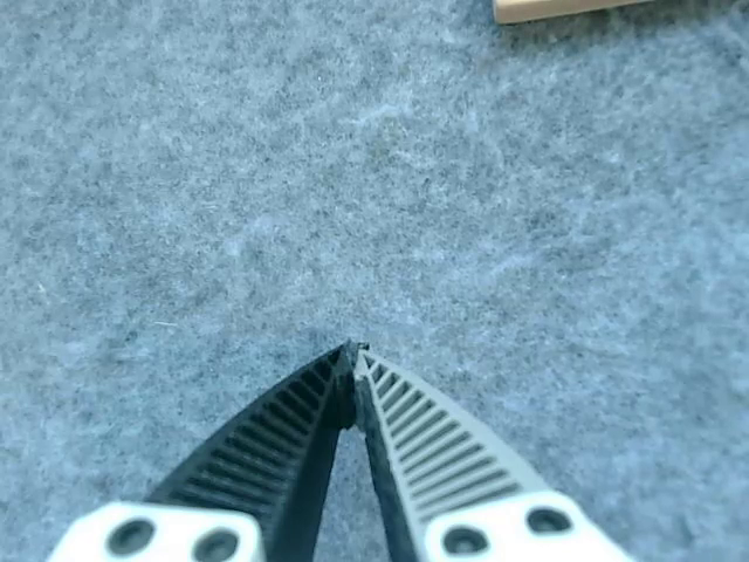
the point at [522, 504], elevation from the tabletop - 53 mm.
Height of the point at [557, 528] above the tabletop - 53 mm.
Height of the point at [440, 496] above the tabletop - 48 mm.
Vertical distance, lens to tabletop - 131 mm.
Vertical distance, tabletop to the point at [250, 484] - 51 mm.
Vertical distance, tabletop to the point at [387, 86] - 0 mm.
